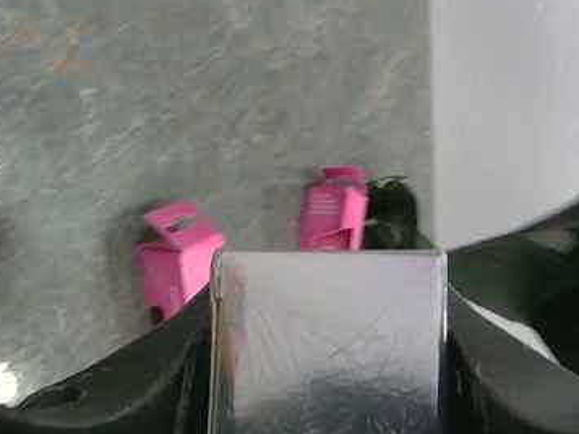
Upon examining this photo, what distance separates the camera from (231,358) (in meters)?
0.10

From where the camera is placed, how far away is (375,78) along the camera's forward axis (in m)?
0.65

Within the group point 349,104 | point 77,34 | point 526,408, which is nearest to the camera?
point 526,408

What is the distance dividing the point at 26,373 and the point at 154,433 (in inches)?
9.70

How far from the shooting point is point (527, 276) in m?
0.29

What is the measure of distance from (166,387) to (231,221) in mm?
344

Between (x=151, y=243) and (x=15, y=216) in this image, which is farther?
(x=151, y=243)

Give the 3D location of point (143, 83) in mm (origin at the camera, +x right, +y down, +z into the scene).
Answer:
(-77, -72, 343)

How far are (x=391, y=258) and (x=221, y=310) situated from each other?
0.091 feet

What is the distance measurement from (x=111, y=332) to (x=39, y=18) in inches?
6.07

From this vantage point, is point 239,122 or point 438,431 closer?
point 438,431

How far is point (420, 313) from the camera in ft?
0.32

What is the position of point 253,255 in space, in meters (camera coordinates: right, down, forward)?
(-0.005, 0.006, 0.102)

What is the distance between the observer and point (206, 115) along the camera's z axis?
0.39m

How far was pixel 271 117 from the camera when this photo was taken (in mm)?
462

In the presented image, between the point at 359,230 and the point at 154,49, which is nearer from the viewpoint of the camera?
the point at 154,49

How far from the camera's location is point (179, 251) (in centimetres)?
32.9

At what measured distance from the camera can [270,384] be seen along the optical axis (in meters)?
0.10

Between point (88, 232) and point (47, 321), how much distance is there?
45 millimetres

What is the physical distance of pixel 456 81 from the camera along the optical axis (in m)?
0.84

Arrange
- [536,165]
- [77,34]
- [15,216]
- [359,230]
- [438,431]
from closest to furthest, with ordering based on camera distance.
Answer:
[438,431] → [15,216] → [77,34] → [359,230] → [536,165]

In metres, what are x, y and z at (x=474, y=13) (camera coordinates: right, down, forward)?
(0.246, -0.271, 0.819)

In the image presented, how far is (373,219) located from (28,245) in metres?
0.33
